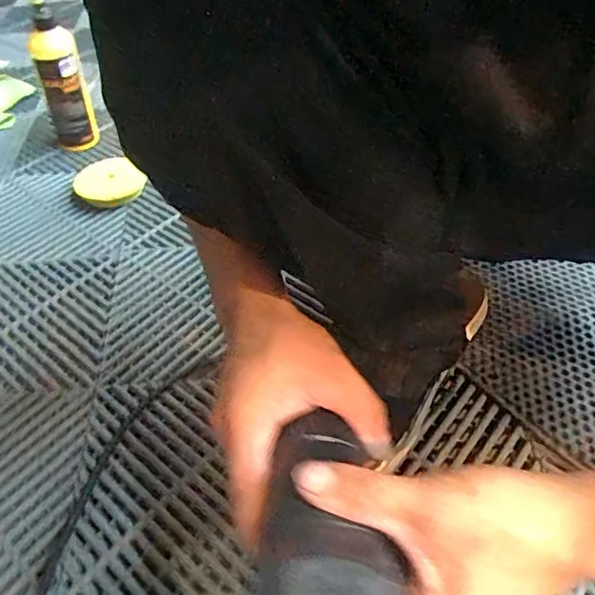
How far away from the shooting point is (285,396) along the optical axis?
0.32m

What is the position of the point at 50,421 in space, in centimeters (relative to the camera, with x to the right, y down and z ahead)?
(-23.7, 11.9, 51.0)

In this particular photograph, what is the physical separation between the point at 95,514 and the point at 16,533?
0.07 m

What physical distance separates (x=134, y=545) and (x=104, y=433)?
4.30 inches

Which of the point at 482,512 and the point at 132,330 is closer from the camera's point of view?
the point at 482,512

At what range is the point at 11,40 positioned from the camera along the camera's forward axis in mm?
1169

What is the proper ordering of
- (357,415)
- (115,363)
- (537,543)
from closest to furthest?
1. (537,543)
2. (357,415)
3. (115,363)

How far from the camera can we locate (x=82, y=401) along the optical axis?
0.53 m

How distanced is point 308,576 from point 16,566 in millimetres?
326

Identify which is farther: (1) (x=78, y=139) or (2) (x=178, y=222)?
(1) (x=78, y=139)

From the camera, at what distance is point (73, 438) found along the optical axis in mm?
498

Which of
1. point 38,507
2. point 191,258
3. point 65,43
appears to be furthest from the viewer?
point 65,43

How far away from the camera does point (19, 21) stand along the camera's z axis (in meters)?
1.22

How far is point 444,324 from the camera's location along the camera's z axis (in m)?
0.46

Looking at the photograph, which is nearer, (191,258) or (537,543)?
(537,543)

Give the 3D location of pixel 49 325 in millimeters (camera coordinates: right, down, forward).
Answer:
(-278, 32, 595)

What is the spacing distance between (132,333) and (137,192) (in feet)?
0.81

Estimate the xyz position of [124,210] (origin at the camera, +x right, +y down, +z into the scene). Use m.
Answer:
(-0.236, -0.118, 0.728)

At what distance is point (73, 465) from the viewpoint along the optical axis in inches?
18.94

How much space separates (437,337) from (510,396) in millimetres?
124

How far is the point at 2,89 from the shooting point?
0.91 m

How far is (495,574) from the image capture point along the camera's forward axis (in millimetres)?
237

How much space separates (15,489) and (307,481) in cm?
33.8
